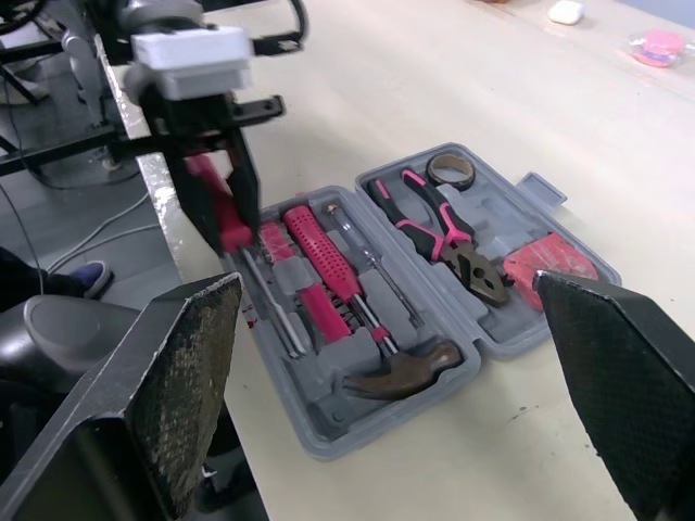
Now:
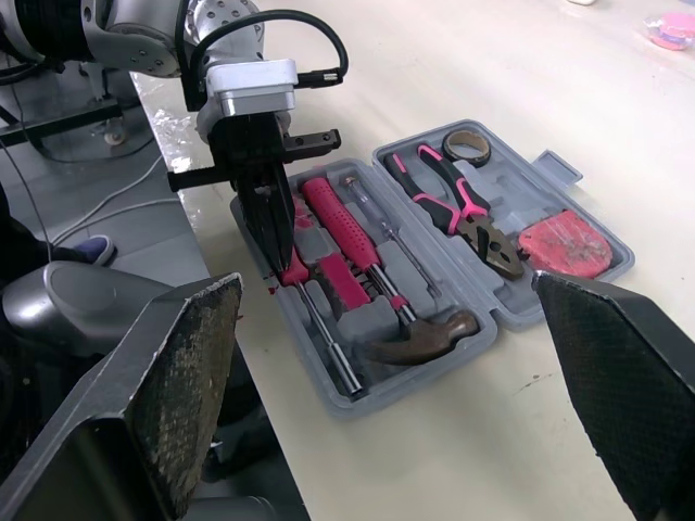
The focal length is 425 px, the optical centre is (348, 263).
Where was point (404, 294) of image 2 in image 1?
[386, 325]
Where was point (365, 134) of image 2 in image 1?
[350, 158]
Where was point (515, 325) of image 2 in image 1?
[499, 354]
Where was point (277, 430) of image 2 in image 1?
[254, 472]
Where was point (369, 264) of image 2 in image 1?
[351, 294]
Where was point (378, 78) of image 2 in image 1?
[363, 103]
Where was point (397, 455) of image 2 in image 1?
[379, 496]
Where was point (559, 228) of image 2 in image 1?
[544, 252]
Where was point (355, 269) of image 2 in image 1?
[336, 300]
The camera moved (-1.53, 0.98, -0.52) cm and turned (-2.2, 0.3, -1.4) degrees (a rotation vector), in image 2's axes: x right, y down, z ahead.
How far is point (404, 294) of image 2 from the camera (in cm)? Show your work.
In image 1: (386, 325)
Lens distortion: small
With the camera's turn undone = (386, 325) rotated by (2.2, -0.3, 1.4) degrees = (382, 309)
Disparity in x = 382 - 404 = -22 px
Pixels from centre = 382 - 348 = 34 px
Depth = (focal length * move right - pixels from centre * move ahead) / disparity = (425 * (-1.53) - 34 * (-0.52)) / (-22) = (-650.25 - (-17.68)) / (-22) = -632.57 / (-22) = 28.8 cm
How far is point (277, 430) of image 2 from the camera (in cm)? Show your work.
In image 1: (254, 472)
Lens distortion: small
With the camera's turn undone = (254, 472) rotated by (2.2, -0.3, 1.4) degrees = (249, 450)
Disparity in x = 249 - 277 = -28 px
Pixels from centre = 249 - 348 = -99 px
Depth = (focal length * move right - pixels from centre * move ahead) / disparity = (425 * (-1.53) - (-99) * (-0.52)) / (-28) = (-650.25 - 51.48) / (-28) = -701.73 / (-28) = 25.1 cm
